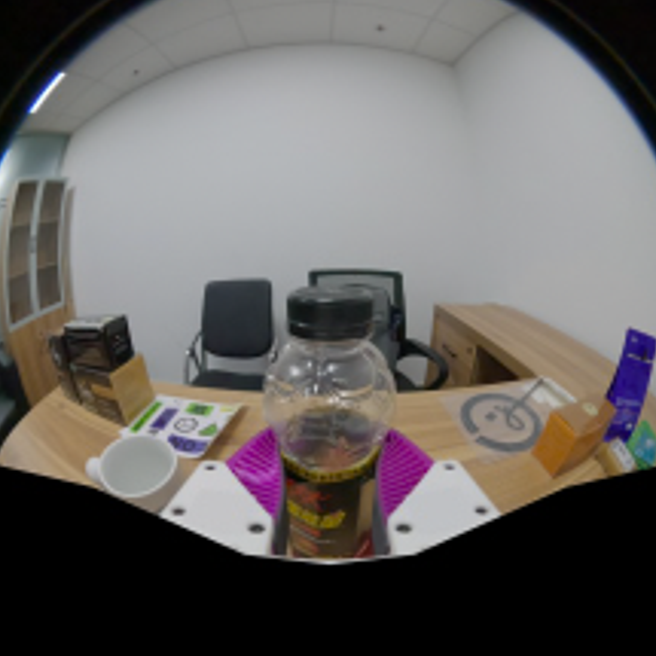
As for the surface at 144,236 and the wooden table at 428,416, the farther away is the surface at 144,236.
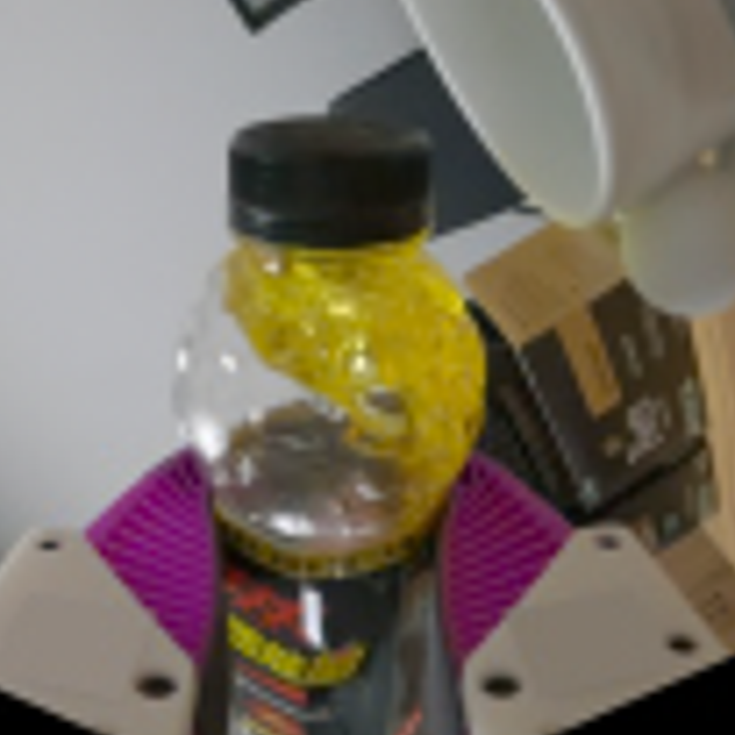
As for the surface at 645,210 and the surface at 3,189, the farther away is the surface at 3,189.
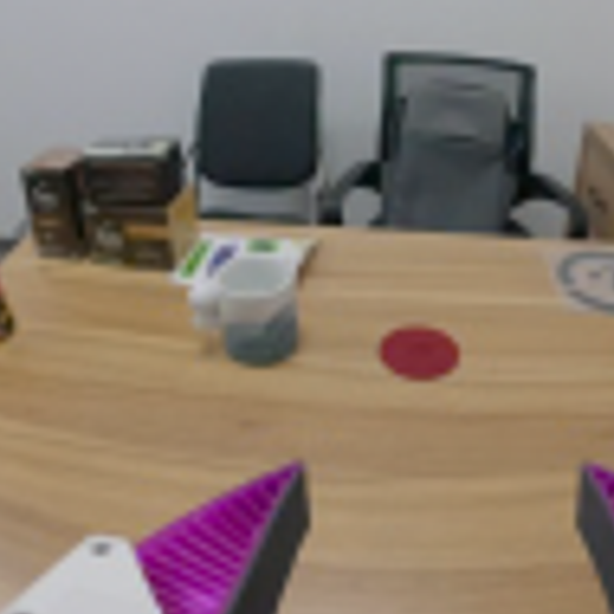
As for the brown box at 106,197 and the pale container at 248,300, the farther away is the brown box.
